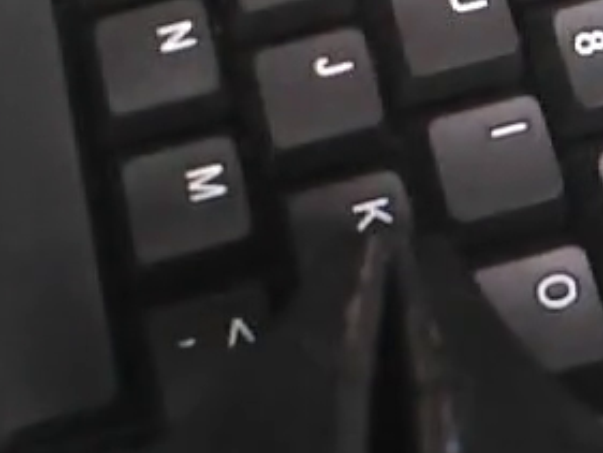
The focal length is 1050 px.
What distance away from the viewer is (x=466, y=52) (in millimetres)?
131

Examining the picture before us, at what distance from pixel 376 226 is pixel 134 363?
3.3 cm

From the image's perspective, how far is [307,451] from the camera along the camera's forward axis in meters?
0.074

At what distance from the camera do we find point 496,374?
86 mm

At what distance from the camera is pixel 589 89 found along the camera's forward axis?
129 millimetres

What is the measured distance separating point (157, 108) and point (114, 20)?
13 mm

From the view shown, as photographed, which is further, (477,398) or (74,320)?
(74,320)

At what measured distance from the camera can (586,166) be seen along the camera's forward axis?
0.129 m

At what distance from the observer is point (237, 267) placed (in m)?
0.133

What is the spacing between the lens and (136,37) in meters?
0.137

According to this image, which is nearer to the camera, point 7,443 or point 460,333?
point 460,333

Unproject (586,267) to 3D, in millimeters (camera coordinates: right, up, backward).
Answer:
(34, -5, -127)

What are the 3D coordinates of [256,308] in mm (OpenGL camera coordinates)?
(-5, -10, -130)

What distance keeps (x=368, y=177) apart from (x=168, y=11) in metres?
0.034

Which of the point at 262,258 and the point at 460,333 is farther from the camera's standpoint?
the point at 262,258

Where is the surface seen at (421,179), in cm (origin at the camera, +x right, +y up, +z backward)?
(1.5, 0.6, -13.1)

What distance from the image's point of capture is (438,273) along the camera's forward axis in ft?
0.343

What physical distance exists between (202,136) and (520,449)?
0.239 feet

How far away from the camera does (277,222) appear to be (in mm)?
133

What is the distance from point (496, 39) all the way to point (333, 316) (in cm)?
5.2

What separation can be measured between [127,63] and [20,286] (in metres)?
0.030
